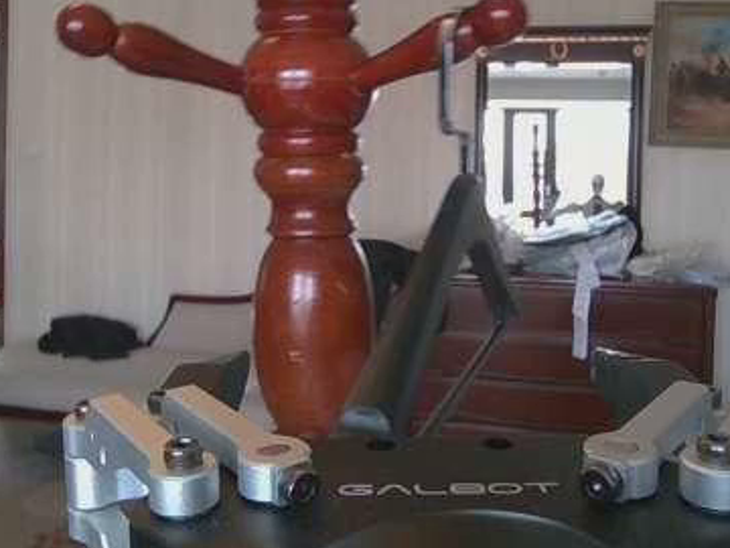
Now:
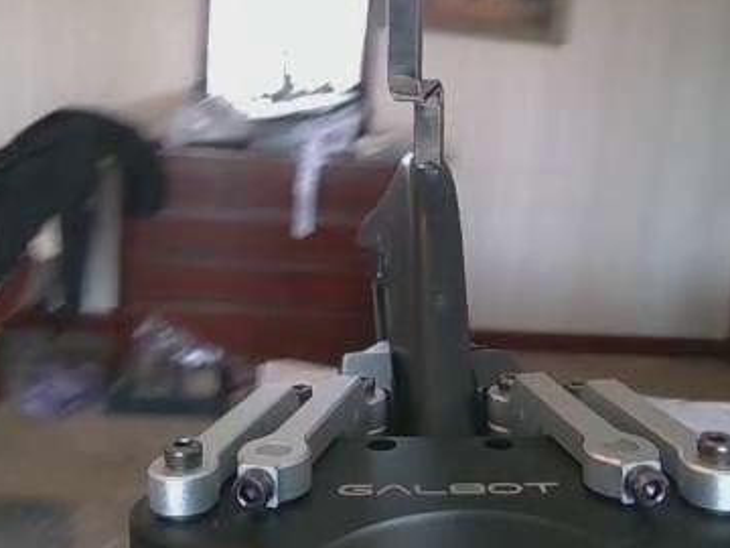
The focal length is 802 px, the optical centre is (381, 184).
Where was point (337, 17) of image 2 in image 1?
[604, 138]
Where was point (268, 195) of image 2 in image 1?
[542, 317]
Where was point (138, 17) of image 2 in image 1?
[415, 151]
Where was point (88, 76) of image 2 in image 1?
[371, 206]
